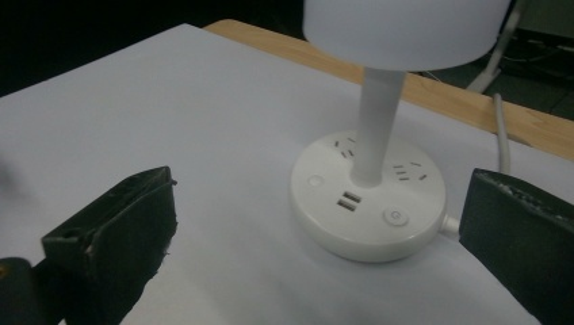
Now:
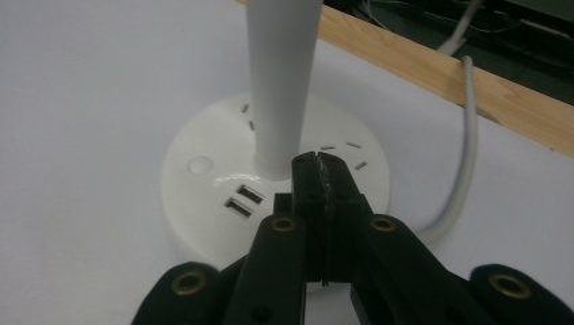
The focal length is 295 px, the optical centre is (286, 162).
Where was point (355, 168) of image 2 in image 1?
[419, 179]
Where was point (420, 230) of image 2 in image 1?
hidden
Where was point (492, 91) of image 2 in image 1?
[522, 120]
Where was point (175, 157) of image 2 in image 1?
[298, 176]
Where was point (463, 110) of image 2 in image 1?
[497, 137]
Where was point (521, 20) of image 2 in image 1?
[559, 47]
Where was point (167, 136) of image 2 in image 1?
[277, 165]
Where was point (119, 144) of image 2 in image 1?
[247, 172]
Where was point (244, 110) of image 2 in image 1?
[336, 145]
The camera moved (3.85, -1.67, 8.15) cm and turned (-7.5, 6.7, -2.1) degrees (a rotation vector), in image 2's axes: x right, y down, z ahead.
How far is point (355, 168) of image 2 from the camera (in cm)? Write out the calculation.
Same point in image 1: (419, 179)
Lens distortion: small
Corrected for the turn = (419, 179) rotated by (7.5, -6.7, 2.1) degrees = (379, 144)
Parallax in x = 379 - 355 = 24 px
Pixels from centre = 379 - 286 = 93 px
Depth = (focal length * move right - pixels from centre * move ahead) / parallax = (295 * 3.85 - 93 * 8.15) / 24 = (1135.75 - 757.95) / 24 = 377.8 / 24 = 15.7 cm
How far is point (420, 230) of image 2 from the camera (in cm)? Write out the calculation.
Same point in image 1: hidden, so can't triangulate
Estimated depth ≈ 16.4 cm
